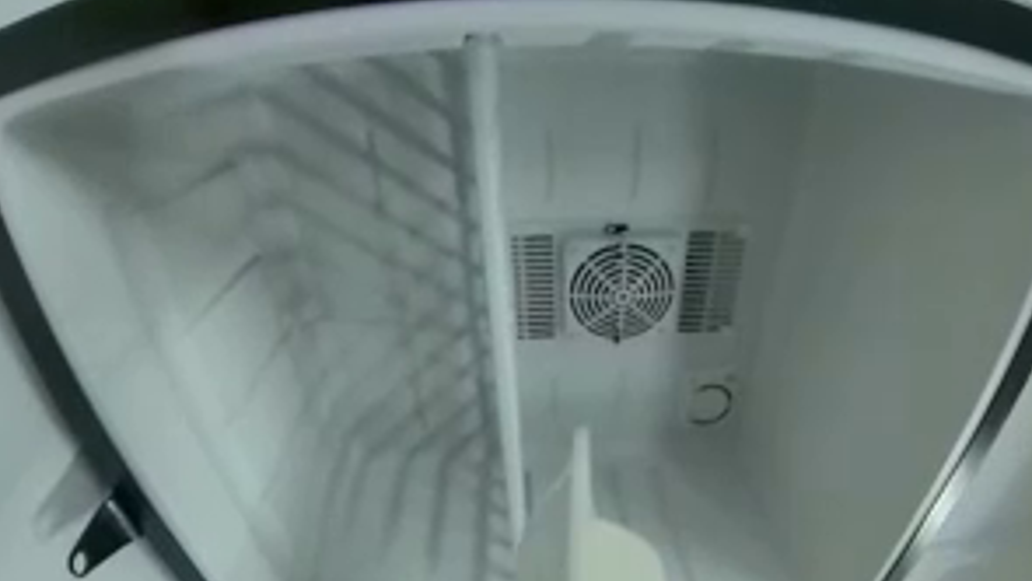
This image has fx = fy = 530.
Prompt: Is the fan grille at column 624, row 288 more than 10 cm wide, edge to edge? Write 1 for yes and 0 for no.
Response: 0

